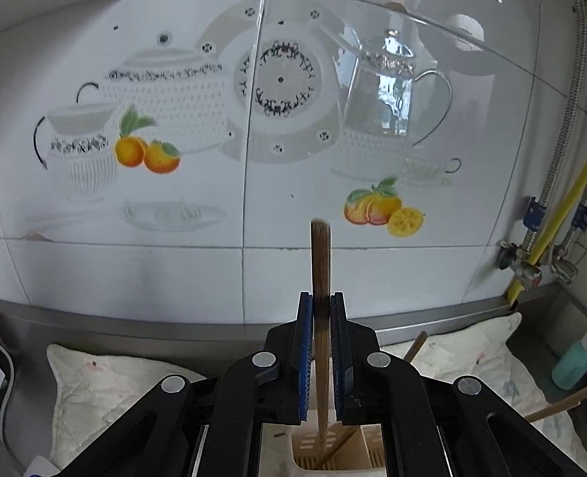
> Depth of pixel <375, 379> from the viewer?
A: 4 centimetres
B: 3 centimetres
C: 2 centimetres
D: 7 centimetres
D
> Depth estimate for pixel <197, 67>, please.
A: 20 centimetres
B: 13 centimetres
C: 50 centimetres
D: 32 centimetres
A
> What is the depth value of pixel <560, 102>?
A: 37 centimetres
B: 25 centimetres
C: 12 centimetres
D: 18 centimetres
B
